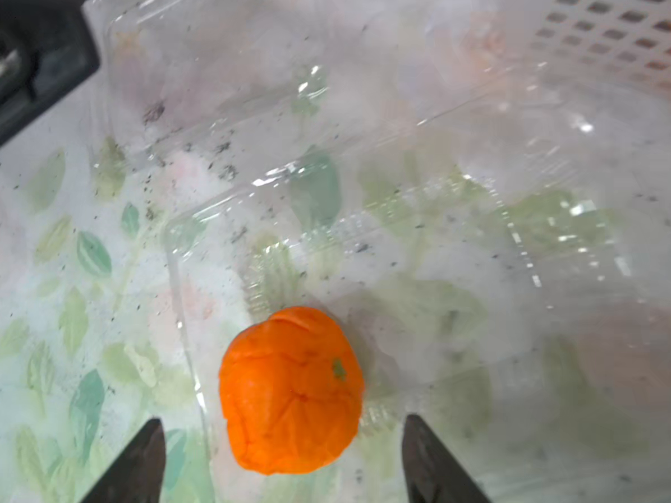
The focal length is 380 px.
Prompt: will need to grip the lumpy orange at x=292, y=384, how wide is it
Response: ~6.1 centimetres

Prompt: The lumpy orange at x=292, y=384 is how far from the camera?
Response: ~14.3 centimetres

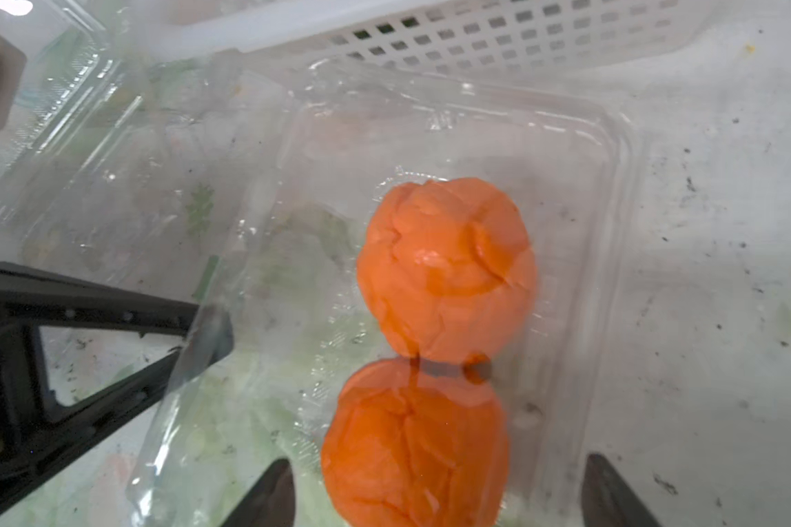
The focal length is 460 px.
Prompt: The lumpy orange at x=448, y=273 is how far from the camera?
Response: ~15.3 centimetres

